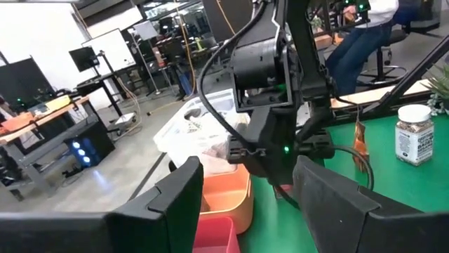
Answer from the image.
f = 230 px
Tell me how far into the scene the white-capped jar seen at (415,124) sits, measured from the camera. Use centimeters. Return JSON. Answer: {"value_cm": 39.6}
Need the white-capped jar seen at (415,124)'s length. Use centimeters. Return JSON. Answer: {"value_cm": 11.2}
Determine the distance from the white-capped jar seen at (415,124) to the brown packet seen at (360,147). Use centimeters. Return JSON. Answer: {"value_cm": 9.5}
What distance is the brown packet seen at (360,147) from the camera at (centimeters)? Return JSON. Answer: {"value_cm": 43.3}
